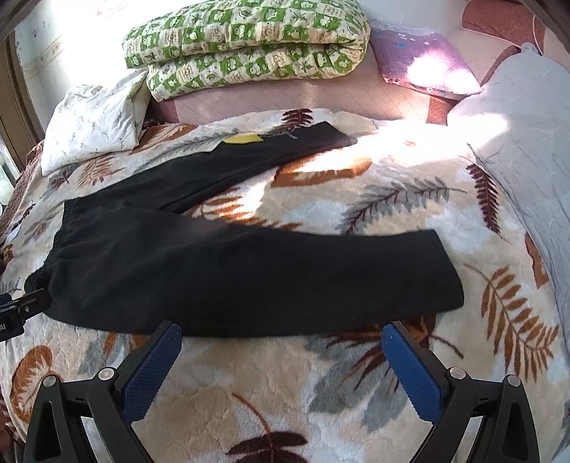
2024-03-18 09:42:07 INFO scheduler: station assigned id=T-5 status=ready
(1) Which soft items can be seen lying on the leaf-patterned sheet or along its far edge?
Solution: Black garment, folded quilt, white pillow, purple pillow
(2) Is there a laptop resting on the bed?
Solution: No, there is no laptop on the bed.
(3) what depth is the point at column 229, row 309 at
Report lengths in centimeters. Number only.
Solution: 19.2
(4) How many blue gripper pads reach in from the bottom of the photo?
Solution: There are two blue gripper pads.
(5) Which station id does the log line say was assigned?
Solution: T-5
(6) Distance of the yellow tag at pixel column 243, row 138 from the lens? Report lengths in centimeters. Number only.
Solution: 38.0
